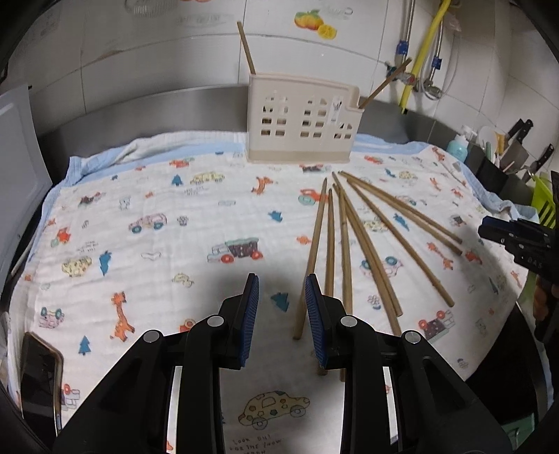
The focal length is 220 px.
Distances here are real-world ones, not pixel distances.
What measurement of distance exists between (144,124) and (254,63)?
0.242 meters

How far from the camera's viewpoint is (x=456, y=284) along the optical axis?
200 mm

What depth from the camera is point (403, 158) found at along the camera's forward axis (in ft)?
1.508

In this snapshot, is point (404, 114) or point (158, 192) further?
point (404, 114)

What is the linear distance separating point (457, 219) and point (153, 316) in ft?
1.557

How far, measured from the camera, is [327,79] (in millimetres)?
394

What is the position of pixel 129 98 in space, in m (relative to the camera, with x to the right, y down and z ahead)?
(-0.295, -0.246, 0.282)

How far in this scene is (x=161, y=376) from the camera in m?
0.049

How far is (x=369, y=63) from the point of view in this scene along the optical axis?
1.248ft

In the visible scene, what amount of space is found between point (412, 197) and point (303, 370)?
33.2 centimetres

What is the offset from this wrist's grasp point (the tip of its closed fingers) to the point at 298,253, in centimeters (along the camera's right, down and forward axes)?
(1.8, -0.7, 8.7)

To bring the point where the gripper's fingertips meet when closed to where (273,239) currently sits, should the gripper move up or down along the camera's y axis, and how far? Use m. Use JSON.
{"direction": "up", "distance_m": 0.020}

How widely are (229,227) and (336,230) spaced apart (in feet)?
0.405

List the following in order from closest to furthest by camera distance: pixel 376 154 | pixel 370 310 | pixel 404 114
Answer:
1. pixel 370 310
2. pixel 376 154
3. pixel 404 114

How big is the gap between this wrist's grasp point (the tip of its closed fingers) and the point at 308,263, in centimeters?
8.3

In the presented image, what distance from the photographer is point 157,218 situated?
22.8 centimetres

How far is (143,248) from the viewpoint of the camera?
0.194 m

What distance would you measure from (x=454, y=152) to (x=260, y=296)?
0.645 metres

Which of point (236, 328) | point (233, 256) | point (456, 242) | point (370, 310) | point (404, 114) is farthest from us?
point (404, 114)

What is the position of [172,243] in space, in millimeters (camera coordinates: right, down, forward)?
(-115, 18, 206)

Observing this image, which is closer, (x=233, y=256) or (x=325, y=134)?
(x=233, y=256)

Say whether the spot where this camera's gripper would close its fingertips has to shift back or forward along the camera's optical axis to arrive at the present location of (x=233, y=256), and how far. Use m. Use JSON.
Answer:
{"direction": "forward", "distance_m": 0.074}

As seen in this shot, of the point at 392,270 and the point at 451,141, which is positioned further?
the point at 451,141

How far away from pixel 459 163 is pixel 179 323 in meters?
0.709

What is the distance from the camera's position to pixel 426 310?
0.175 m

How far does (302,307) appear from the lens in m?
0.175

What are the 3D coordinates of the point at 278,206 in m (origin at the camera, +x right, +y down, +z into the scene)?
(-0.004, -0.024, 0.267)
